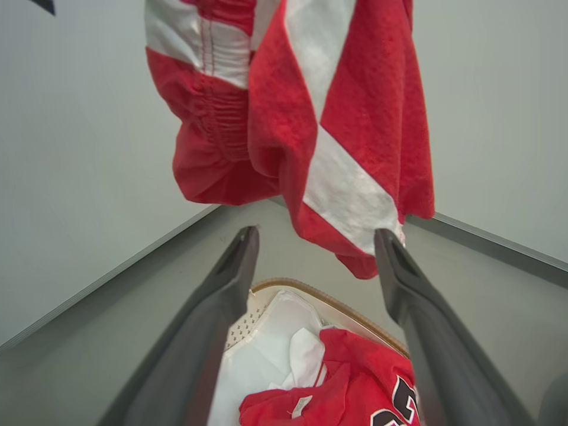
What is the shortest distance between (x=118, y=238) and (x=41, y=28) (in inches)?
13.25

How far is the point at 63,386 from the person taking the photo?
19.29 inches

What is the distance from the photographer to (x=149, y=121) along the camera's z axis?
0.510 metres

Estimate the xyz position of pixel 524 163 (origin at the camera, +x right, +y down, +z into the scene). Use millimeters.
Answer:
(425, -88, 473)

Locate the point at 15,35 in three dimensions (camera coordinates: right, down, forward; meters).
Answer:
(-0.318, -0.211, 0.344)

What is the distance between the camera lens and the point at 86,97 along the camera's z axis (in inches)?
16.82

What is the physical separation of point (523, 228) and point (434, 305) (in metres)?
0.628

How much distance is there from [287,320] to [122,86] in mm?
441

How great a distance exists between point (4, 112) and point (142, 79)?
7.27 inches

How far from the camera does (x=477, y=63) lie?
0.446m

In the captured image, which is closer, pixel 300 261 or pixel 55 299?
pixel 55 299

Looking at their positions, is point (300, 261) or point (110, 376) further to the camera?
point (300, 261)

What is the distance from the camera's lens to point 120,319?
0.583 meters

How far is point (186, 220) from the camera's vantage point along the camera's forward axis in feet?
2.163

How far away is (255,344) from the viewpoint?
0.465 meters

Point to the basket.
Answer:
(341, 308)

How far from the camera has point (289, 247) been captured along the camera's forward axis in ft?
2.315

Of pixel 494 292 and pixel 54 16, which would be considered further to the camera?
pixel 494 292
